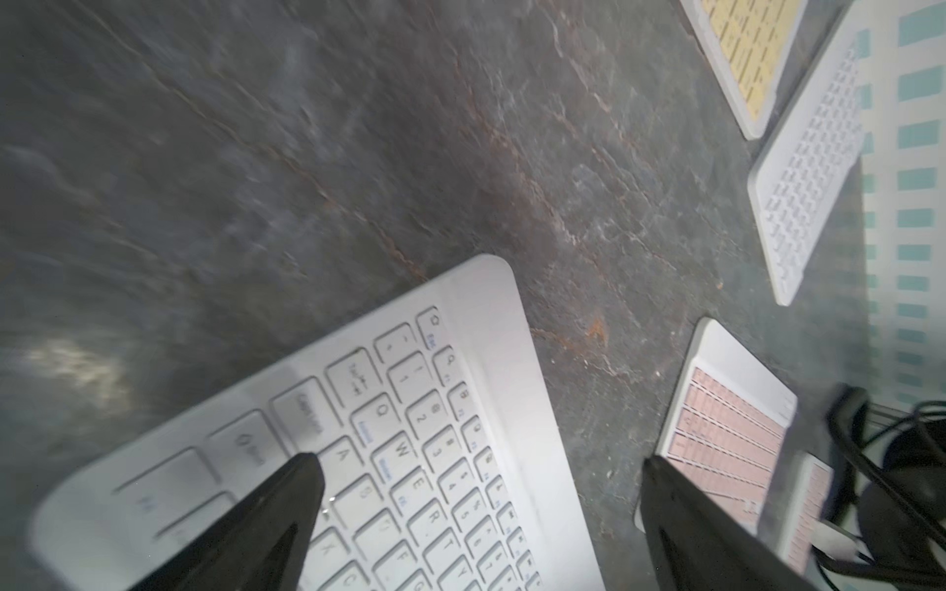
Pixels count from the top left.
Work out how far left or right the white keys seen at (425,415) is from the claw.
Left 0.020 m.

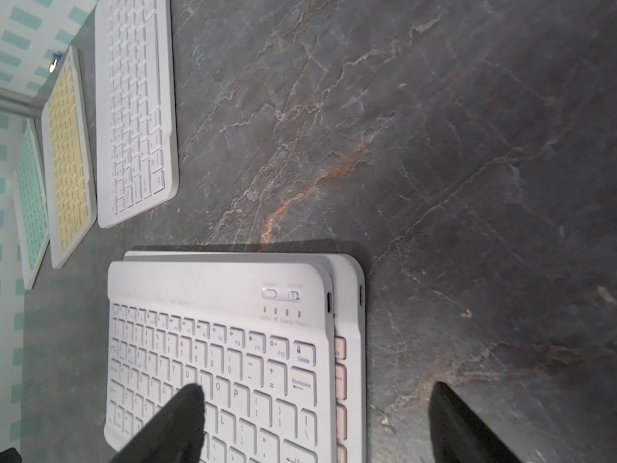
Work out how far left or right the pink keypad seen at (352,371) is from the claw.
Right 0.016 m.

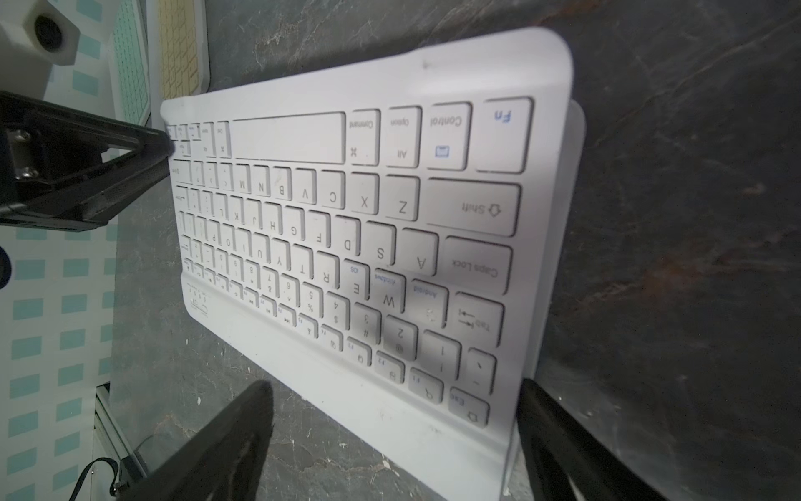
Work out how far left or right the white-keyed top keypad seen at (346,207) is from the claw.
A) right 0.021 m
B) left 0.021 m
B) left 0.021 m

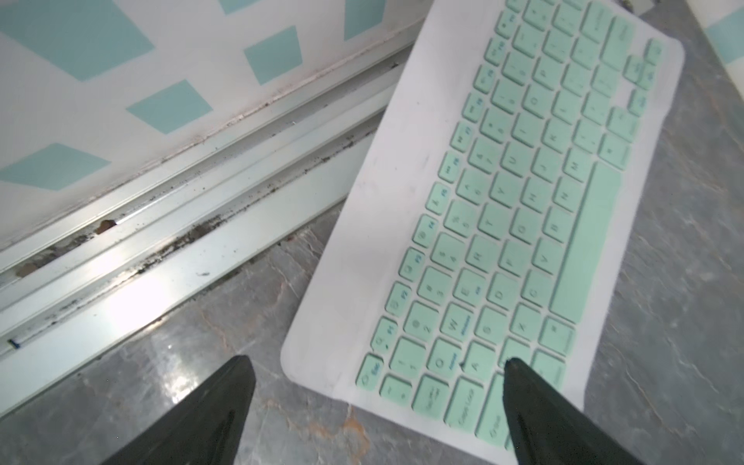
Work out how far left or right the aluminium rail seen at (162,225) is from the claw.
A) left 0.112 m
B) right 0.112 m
A) left 0.112 m

